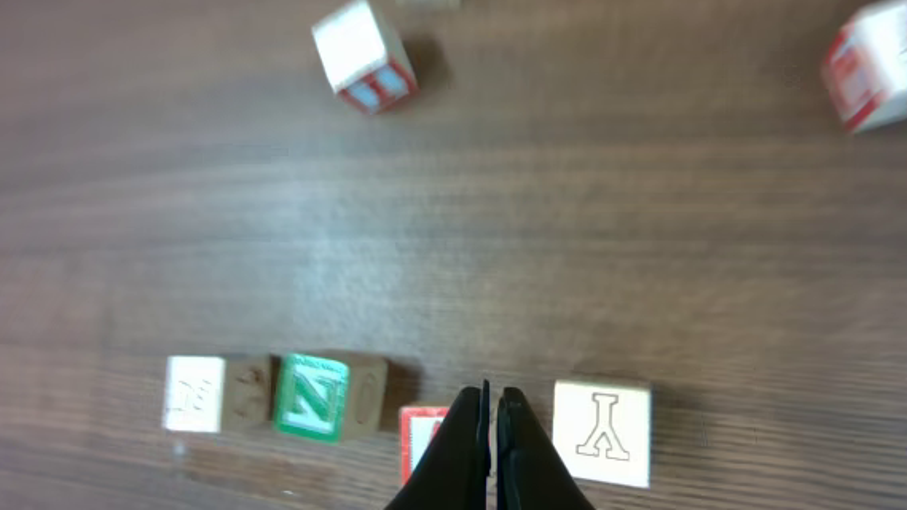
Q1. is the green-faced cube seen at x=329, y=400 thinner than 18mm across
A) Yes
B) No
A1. B

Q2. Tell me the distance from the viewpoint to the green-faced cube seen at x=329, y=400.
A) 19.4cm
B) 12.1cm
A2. A

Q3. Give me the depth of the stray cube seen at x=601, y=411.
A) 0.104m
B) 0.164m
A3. B

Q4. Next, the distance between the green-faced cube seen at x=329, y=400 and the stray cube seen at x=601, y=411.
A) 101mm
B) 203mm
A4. A

